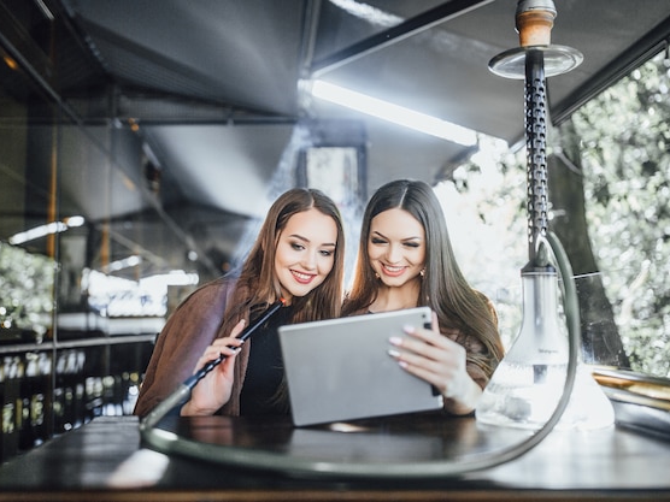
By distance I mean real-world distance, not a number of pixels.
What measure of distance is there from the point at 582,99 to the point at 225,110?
1.55m

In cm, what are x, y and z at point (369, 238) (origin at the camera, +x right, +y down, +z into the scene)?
(8, -3, 181)

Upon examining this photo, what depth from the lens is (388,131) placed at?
2.31m

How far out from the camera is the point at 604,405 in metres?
1.36

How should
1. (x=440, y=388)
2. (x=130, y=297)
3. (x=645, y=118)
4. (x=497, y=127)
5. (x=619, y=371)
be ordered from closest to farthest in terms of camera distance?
(x=440, y=388)
(x=619, y=371)
(x=497, y=127)
(x=645, y=118)
(x=130, y=297)

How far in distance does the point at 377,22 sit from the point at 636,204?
5.35 feet

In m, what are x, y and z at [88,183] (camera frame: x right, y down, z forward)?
(-1.46, -0.40, 4.42)

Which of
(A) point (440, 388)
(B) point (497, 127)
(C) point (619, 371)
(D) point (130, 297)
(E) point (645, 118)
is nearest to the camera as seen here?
(A) point (440, 388)

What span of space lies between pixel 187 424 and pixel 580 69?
156cm

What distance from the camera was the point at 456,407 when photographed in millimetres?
1464

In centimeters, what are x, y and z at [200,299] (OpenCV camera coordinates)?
(-34, 12, 190)

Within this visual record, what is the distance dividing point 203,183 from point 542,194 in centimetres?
247

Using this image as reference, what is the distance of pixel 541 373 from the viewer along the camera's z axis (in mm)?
1330

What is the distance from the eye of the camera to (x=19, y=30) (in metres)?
3.27

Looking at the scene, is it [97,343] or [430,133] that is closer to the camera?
[430,133]

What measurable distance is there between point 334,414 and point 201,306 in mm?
714

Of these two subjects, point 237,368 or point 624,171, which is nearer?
point 237,368

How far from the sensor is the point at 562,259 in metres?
1.09

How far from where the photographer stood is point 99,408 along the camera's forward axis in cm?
435

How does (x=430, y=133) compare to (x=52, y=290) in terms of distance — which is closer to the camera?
(x=430, y=133)

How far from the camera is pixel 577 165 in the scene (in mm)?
3075

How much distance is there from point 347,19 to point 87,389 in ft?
8.81

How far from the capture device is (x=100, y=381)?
14.7ft
